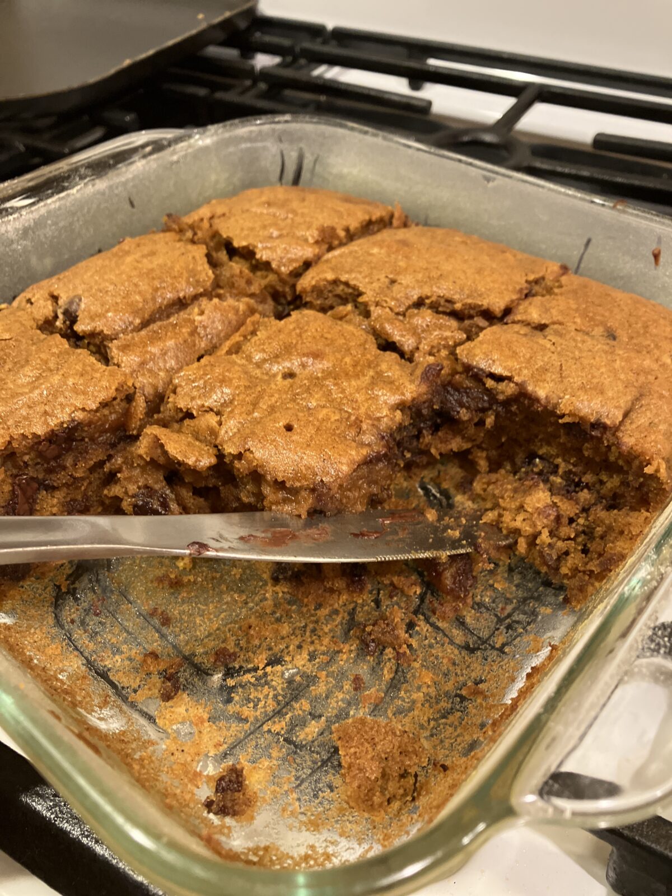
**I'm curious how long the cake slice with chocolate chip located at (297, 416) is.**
About 75 mm.

